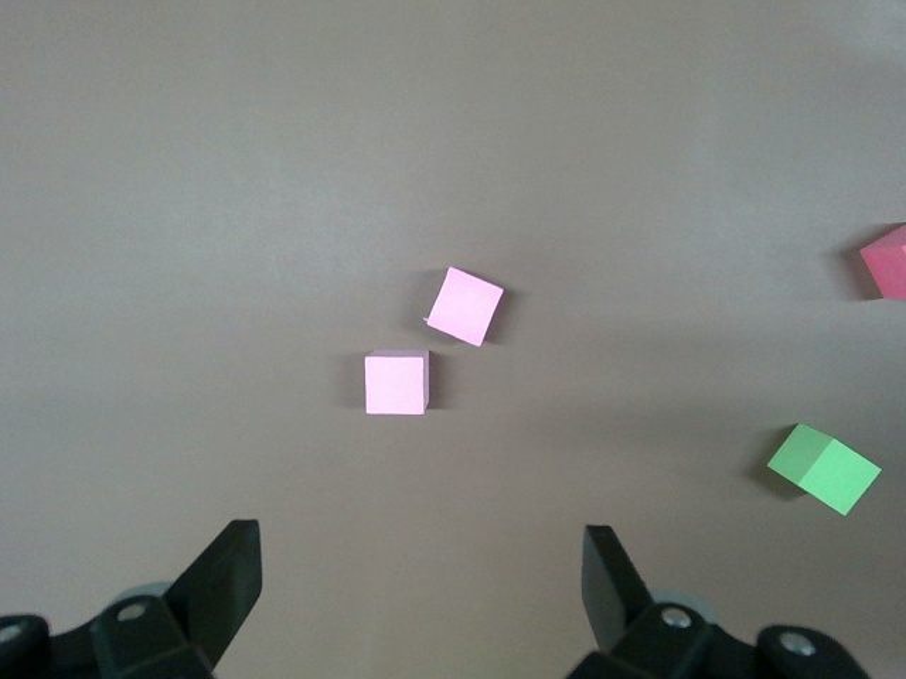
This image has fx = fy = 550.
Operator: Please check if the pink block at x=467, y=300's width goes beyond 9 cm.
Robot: Nope.
